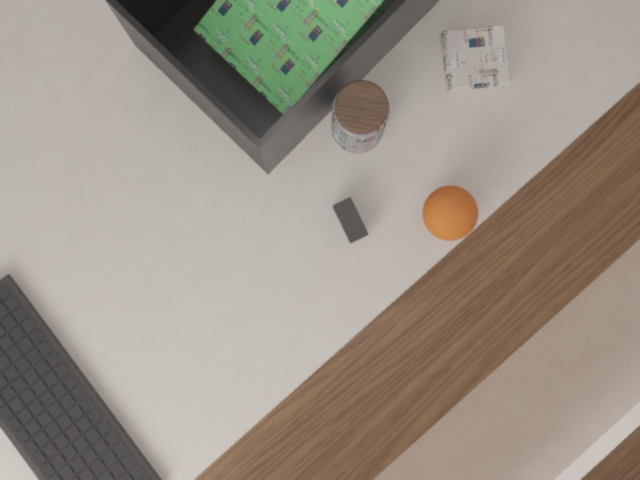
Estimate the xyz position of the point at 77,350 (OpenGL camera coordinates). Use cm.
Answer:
(-33.1, -15.1, -144.2)

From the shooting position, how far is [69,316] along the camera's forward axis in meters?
1.45

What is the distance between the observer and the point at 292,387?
4.721ft

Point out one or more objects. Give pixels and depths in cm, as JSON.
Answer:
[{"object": "jar", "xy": [359, 116], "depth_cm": 131.4}, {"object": "box", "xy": [474, 59], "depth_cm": 144.5}]

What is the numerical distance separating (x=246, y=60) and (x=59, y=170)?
12.12 inches

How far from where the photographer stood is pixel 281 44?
1371 mm

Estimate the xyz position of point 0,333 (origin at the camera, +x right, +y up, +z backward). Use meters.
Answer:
(-0.432, -0.126, -1.427)

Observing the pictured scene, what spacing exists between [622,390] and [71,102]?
0.83m

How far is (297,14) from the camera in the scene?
4.457 ft

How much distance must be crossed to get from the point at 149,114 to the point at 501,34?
0.50m

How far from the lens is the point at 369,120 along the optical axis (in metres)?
1.31

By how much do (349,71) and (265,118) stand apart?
0.18m

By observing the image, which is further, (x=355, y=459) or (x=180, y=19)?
(x=355, y=459)

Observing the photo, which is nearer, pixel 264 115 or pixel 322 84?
pixel 322 84

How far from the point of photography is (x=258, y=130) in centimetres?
146.3

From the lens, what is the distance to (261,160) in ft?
4.43

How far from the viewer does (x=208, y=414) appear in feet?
4.71
